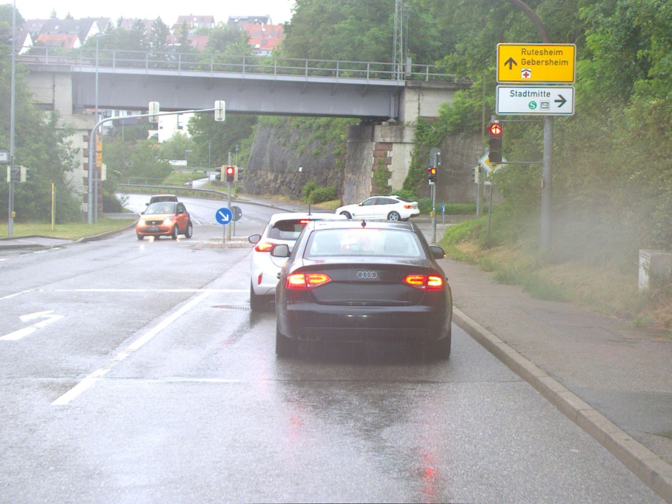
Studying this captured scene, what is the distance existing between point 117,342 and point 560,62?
16.5m

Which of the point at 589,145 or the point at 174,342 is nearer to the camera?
the point at 174,342

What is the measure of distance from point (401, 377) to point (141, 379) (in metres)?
2.76

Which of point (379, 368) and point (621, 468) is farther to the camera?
point (379, 368)

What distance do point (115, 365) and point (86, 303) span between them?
307 inches

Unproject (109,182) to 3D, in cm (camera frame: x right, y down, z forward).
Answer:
(-1232, -377, 7827)

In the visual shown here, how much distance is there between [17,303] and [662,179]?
9777 mm

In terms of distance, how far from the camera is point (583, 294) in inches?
906

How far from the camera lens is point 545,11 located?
134 feet

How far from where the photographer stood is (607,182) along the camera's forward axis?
91.9 feet

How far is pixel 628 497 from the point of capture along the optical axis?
7.42 metres

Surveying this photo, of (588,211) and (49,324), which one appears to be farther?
(588,211)

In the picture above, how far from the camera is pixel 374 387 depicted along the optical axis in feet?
38.1

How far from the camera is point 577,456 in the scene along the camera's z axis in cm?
857

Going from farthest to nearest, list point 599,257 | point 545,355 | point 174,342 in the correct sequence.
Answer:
point 599,257, point 174,342, point 545,355

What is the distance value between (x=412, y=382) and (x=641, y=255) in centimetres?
1104

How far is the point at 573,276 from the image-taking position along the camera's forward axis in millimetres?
24802

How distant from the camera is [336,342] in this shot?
552 inches

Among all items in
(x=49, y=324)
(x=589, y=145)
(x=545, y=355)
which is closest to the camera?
(x=545, y=355)

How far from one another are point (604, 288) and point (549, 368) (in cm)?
1030

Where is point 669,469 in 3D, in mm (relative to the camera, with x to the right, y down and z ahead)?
(1768, 1146, 7625)

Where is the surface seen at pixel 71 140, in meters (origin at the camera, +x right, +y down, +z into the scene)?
(-13.73, -5.76, 74.72)

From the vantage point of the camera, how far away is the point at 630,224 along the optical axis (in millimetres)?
24893
